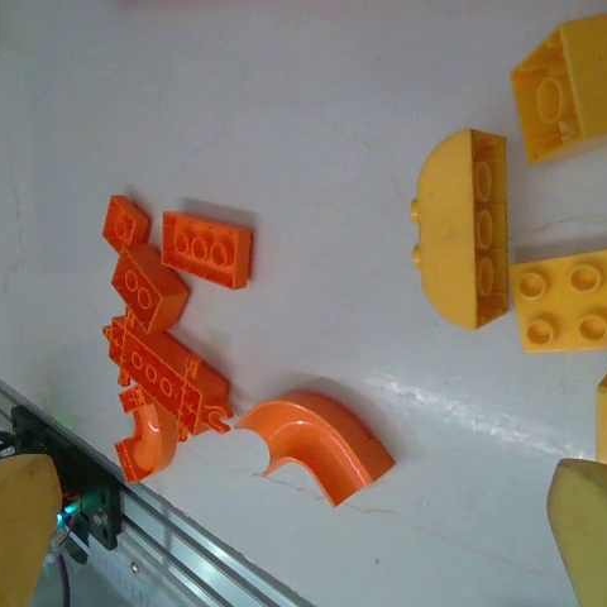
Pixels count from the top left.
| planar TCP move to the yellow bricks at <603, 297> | Right by 9.4 centimeters; up by 0.5 centimeters |
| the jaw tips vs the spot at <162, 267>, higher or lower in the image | Lower |
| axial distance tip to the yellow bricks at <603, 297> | 7.0 centimeters |
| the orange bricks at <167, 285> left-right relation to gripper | Left |
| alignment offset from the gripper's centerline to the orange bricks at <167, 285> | Left by 8.0 centimeters; down by 5.1 centimeters |
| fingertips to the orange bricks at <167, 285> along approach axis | 19.9 centimeters |
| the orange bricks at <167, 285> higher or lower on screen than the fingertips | Higher |
